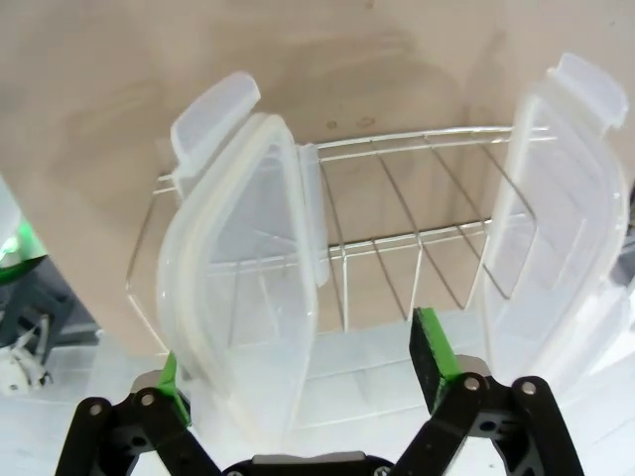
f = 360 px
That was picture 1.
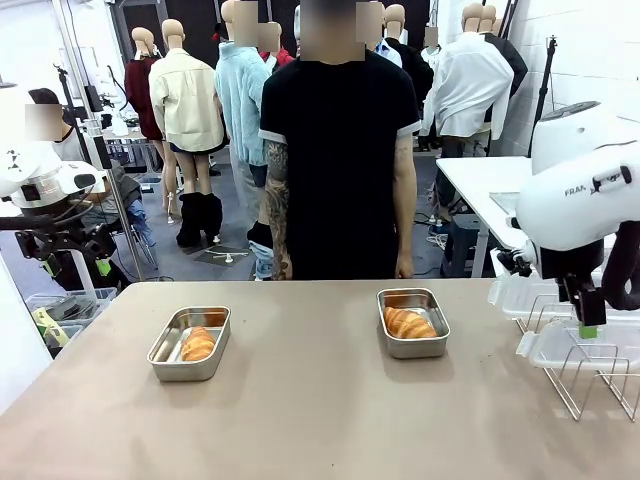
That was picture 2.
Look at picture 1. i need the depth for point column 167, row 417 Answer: 3.3 inches.
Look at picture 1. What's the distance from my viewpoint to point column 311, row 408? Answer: 51.2 inches.
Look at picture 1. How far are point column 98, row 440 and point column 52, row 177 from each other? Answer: 9.1 inches.
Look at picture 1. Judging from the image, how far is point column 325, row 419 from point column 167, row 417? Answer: 52.1 inches.
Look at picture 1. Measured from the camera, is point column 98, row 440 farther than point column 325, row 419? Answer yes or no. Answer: No.
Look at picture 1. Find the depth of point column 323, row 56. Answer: 7.6 inches.
